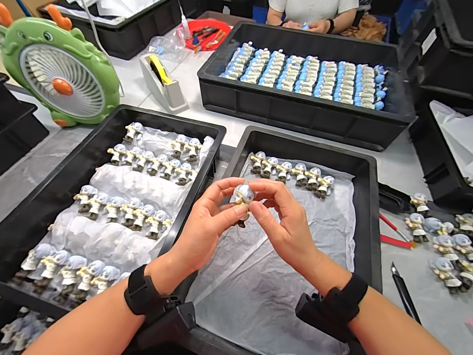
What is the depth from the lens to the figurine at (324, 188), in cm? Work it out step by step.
Opposite edges: (327, 175), (321, 199)
True span across the line of sight ≈ 6.0 cm
Span in the image = sqrt((327 - 321)^2 + (199 - 175)^2) = 25 px
Focal length ≈ 200 px
Depth = focal length * true span / span in the image = 200 * 6.0 / 25 = 48.0 cm
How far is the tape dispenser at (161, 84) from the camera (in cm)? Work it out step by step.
Opposite edges: (142, 56), (182, 111)
True span across the line of sight ≈ 22.7 cm
Span in the image = sqrt((182 - 142)^2 + (111 - 56)^2) = 68 px
Depth = focal length * true span / span in the image = 200 * 22.7 / 68 = 66.8 cm
